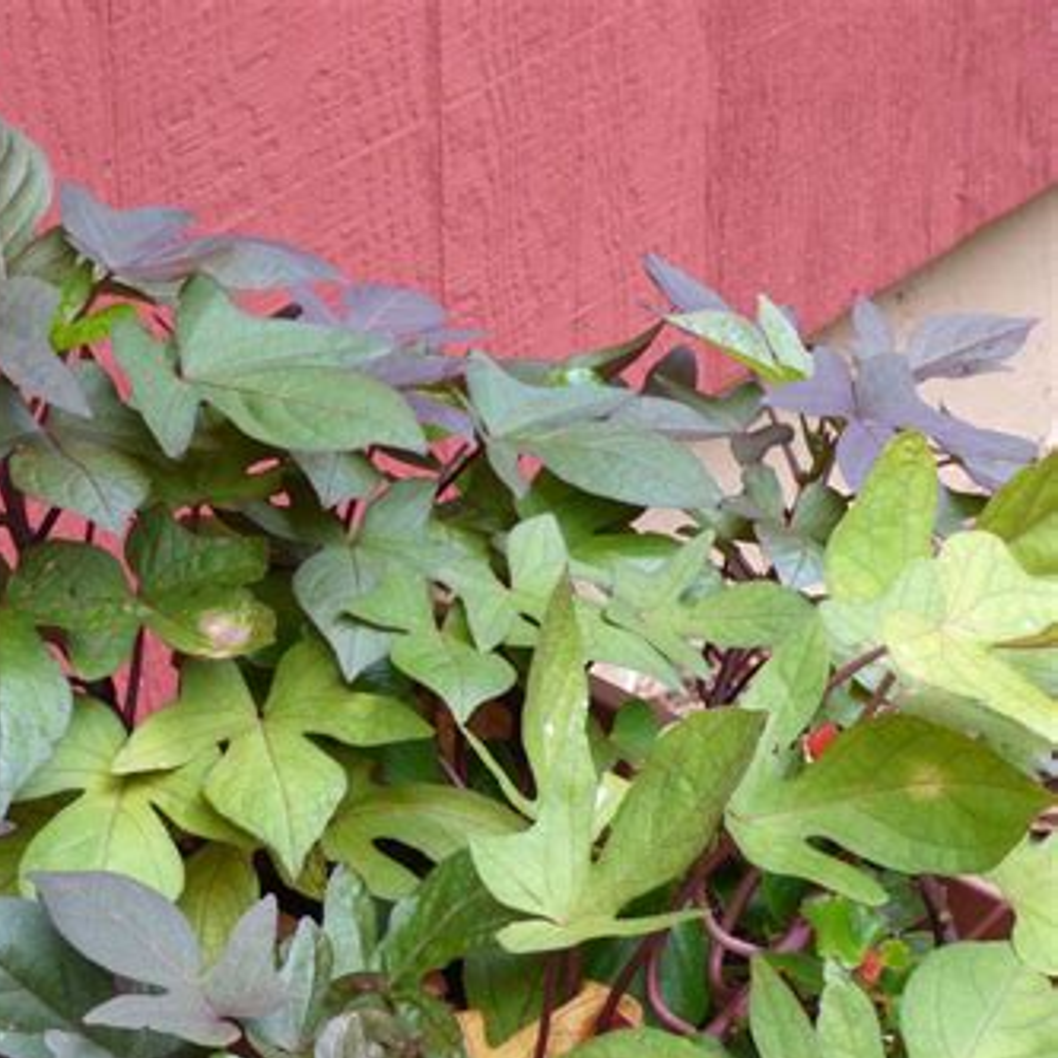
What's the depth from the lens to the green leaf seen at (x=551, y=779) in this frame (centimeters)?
Roughly 131.8 centimeters.

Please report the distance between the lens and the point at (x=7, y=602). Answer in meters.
Depth: 1.399 meters.

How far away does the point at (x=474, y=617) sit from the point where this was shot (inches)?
I'd estimate 56.4 inches.

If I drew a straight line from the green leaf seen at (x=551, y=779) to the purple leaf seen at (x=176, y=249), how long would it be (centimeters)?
It's about 25.7 centimeters.

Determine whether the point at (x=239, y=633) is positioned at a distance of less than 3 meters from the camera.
Yes

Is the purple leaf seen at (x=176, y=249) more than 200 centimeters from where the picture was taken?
No

